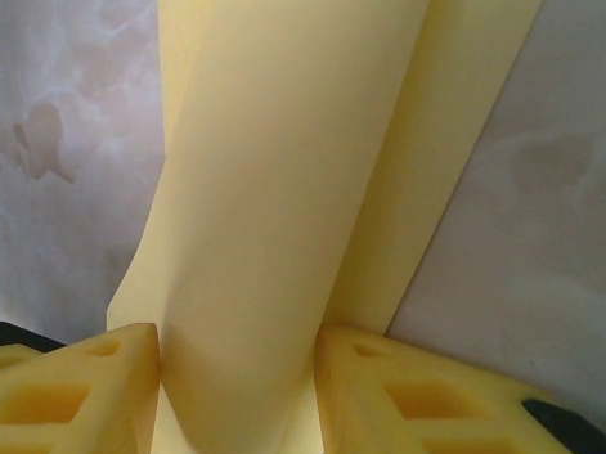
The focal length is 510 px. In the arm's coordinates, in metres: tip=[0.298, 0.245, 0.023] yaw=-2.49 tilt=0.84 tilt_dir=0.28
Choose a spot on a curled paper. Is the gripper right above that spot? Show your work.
Curled paper: at (301, 102)
Spot straight below the gripper: (240, 349)
Gap right in the image ≈ 0.012 m
Gap up in the image ≈ 0.046 m
Image right, in the arm's axes = (cos(yaw), sin(yaw)) = (cos(-2.49), sin(-2.49)) = (-0.795, -0.606)
Image up, in the arm's axes = (-sin(yaw), cos(yaw)) = (0.606, -0.795)
Move = gap right · image right + gap up · image up = 0.012 · (-0.795, -0.606) + 0.046 · (0.606, -0.795) = (0.018, -0.044) m
Goal = tip + move = (0.298, 0.245) + (0.018, -0.044) = (0.316, 0.201) m
Distance to move = √(0.018² + (-0.044)²) = 0.048 m
Lined up (within 0.02 m)? 0.048 ≥ 0.02, so no
